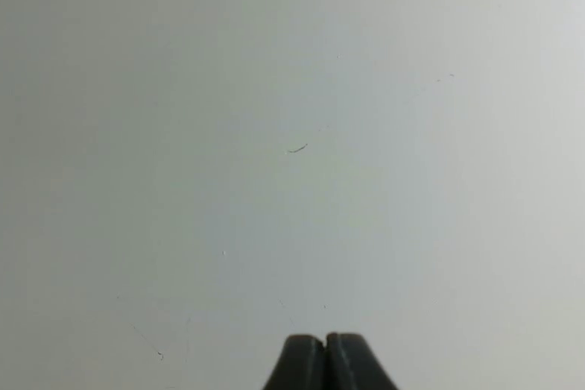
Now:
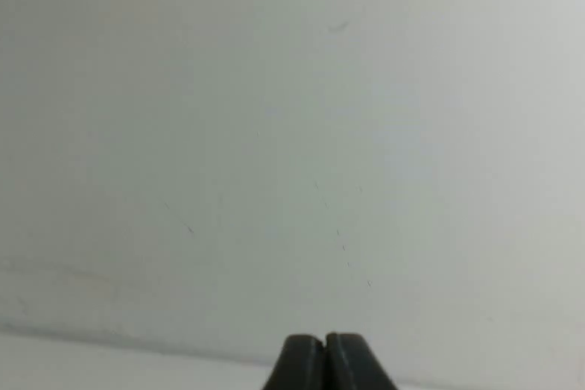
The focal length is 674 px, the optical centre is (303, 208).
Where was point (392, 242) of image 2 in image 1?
out of view
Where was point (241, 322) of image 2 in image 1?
out of view
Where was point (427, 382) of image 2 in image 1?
out of view
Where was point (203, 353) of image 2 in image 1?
out of view
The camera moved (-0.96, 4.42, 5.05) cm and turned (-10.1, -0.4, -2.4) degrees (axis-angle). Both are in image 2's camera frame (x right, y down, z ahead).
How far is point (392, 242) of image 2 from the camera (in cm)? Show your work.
Match in image 1: out of view, so can't triangulate
Depth ≈ 71.1 cm
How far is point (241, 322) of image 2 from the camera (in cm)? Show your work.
Match in image 1: out of view, so can't triangulate
Depth ≈ 77.7 cm
